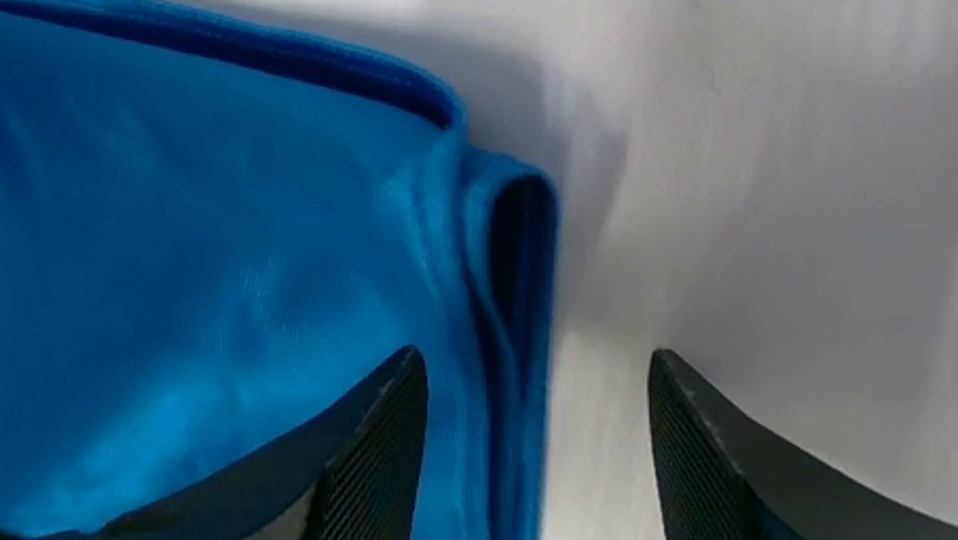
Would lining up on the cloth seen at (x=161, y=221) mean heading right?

no

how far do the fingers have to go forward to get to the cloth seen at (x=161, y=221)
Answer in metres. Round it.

0.05 metres

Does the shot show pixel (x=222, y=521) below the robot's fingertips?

yes

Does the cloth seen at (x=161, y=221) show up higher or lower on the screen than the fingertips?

higher

